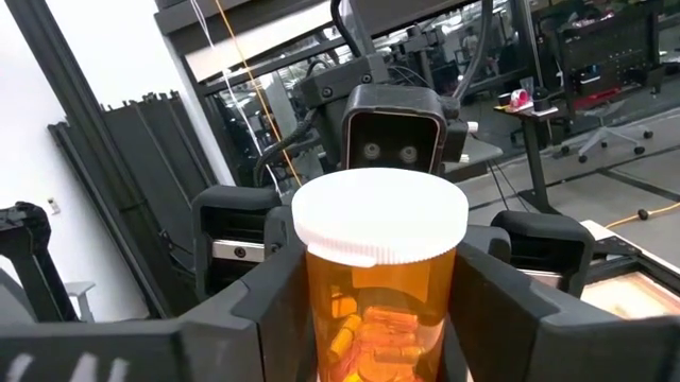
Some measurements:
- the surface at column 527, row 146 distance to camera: 251 centimetres
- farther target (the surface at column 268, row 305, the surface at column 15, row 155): the surface at column 15, row 155
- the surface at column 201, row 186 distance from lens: 315 centimetres
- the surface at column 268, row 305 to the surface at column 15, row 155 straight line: 311 centimetres
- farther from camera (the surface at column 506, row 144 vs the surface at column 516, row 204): the surface at column 506, row 144
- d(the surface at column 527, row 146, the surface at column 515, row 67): 115 centimetres
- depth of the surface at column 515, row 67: 324 centimetres
